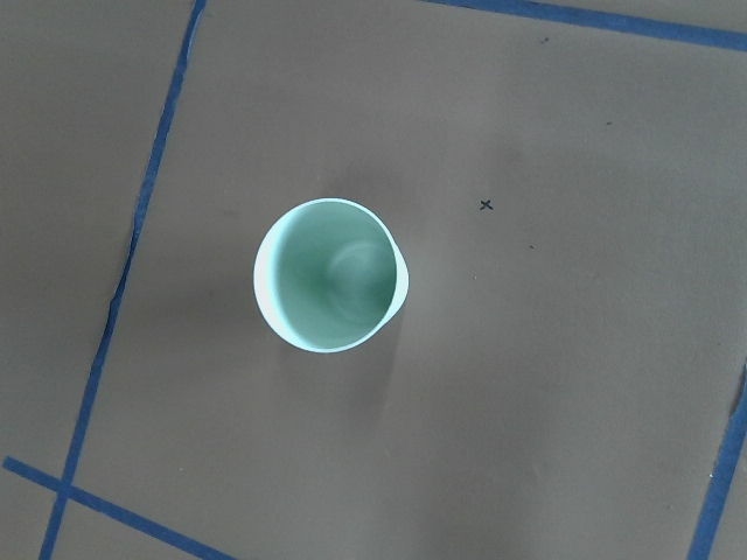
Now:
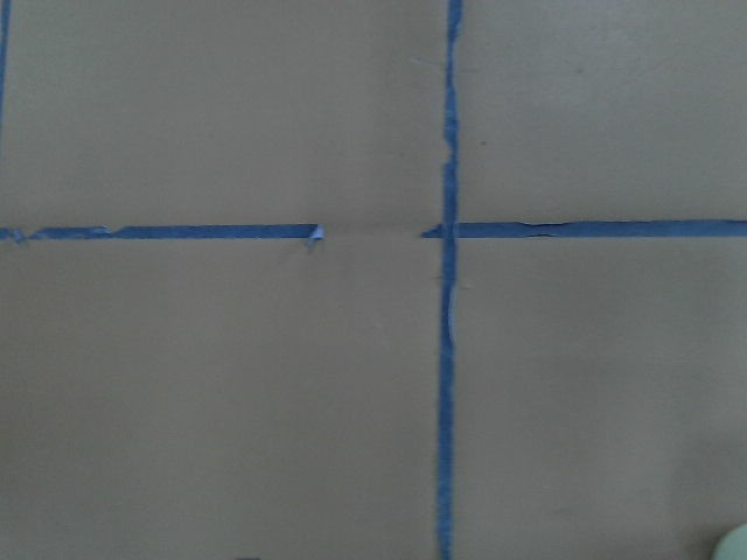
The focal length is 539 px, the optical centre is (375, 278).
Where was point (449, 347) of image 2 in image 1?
[183, 63]
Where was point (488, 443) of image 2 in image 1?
[191, 150]
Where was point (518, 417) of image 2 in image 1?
[220, 130]
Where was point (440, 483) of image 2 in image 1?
[147, 178]
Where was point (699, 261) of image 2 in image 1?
[394, 19]
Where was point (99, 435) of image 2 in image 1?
out of view
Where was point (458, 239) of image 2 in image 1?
out of view
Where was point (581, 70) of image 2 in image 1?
out of view
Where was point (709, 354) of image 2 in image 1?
[378, 99]
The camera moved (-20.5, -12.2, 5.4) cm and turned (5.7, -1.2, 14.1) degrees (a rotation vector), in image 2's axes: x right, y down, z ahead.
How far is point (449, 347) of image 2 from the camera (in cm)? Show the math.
In image 1: (183, 63)
Lens distortion: small
Without the rotation = (183, 63) rotated by (-5.7, 1.2, -14.1) degrees = (163, 173)
Shift in x = 163 - 449 = -286 px
Pixels from centre = 163 - 375 = -212 px
Depth = (focal length * move right - pixels from centre * move ahead) / shift = (539 * (-20.5) - (-212) * 5.4) / (-286) = (-11049.5 - (-1144.8)) / (-286) = -9904.7 / (-286) = 34.6 cm
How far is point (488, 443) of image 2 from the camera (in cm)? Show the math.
In image 1: (191, 150)
Lens distortion: small
Without the rotation = (191, 150) rotated by (-5.7, 1.2, -14.1) degrees = (187, 252)
Shift in x = 187 - 488 = -301 px
Pixels from centre = 187 - 375 = -188 px
Depth = (focal length * move right - pixels from centre * move ahead) / shift = (539 * (-20.5) - (-188) * 5.4) / (-301) = (-11049.5 - (-1015.2)) / (-301) = -10034.3 / (-301) = 33.3 cm
